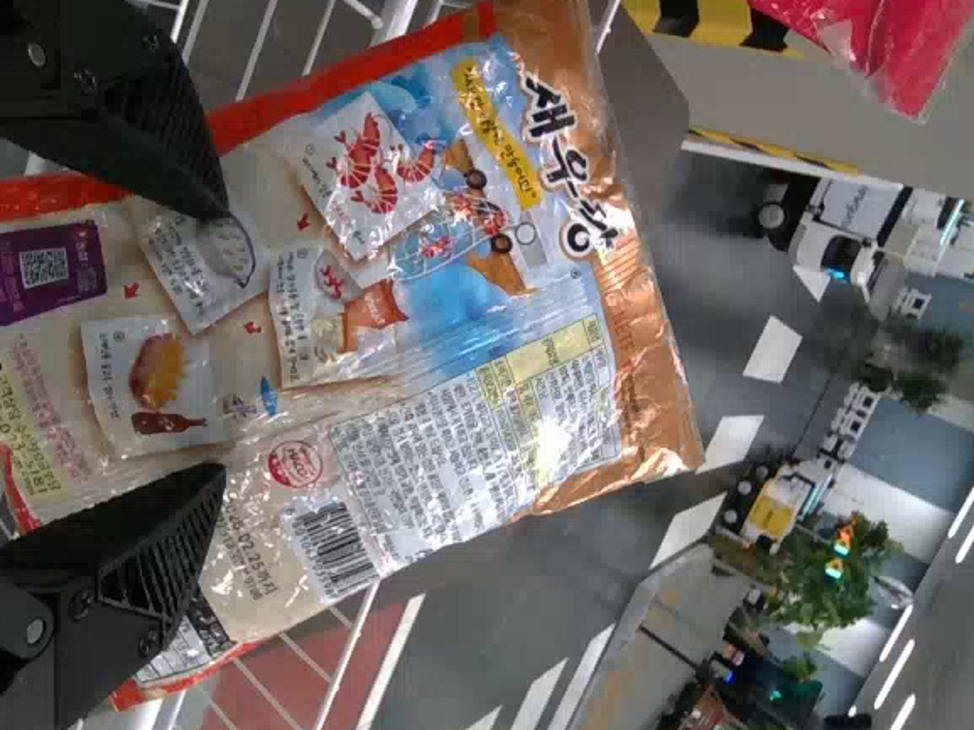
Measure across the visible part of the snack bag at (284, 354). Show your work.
Physical size ≈ 19.1 cm
Opposite edges: (6, 459), (633, 224)
Apparent size = √((633 - 6)² + (459 - 224)²) = 670 px
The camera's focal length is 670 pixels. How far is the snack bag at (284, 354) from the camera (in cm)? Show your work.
Depth = focal length · physical size / apparent size = 670 · 19.1 / 670 = 19.1 cm
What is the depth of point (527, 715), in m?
4.65
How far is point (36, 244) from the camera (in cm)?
17.8
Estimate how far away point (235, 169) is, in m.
0.18
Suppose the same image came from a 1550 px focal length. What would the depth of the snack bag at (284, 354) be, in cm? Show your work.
Depth = focal length · physical size / apparent size = 1550 · 19.1 / 670 = 44.2 cm
